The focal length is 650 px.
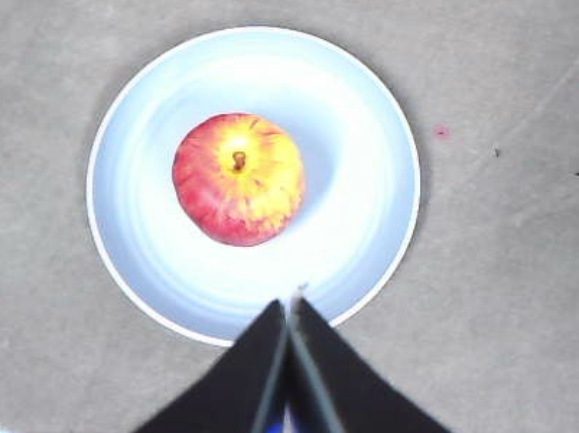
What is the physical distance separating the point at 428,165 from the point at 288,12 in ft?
0.461

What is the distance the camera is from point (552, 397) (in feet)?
1.263

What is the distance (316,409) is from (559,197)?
358mm

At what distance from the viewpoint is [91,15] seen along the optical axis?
1.434 ft

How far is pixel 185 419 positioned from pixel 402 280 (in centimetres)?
32.6

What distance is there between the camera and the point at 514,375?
388 millimetres

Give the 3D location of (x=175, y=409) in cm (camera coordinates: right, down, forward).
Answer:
(-1.5, 2.5, 8.7)

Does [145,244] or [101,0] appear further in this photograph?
[101,0]

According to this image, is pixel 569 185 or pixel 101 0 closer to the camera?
pixel 569 185

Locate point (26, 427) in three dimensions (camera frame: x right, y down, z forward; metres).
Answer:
(-0.152, 0.122, 0.383)

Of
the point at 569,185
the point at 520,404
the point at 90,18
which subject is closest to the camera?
the point at 520,404

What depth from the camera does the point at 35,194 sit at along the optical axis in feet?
1.352

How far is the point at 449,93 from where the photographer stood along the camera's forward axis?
42.3cm

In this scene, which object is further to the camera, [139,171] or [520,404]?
[139,171]

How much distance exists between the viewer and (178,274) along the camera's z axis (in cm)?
40.0

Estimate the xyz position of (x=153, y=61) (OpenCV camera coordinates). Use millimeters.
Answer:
(-85, -97, 402)

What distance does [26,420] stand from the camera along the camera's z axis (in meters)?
0.384

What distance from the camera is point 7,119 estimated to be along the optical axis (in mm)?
422

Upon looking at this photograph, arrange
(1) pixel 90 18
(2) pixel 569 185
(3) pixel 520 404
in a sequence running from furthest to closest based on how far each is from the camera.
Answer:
(1) pixel 90 18 → (2) pixel 569 185 → (3) pixel 520 404

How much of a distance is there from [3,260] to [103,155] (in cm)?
8.9

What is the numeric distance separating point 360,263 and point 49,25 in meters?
0.261

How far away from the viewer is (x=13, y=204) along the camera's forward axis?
1.347ft

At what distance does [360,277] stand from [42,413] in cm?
20.2
